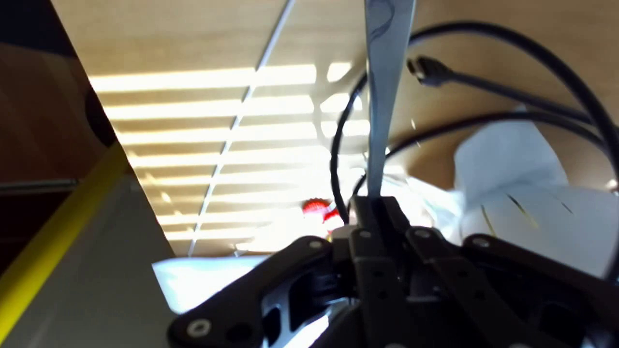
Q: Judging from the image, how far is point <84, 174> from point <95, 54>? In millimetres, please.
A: Around 1237 mm, point to point.
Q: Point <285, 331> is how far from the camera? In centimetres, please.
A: Roughly 10 cm.
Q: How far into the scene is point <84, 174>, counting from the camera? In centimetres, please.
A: 131 cm from the camera.
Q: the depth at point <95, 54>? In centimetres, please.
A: Somewhere near 27 cm.
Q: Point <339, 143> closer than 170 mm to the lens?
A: no
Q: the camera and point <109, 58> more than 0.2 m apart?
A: yes
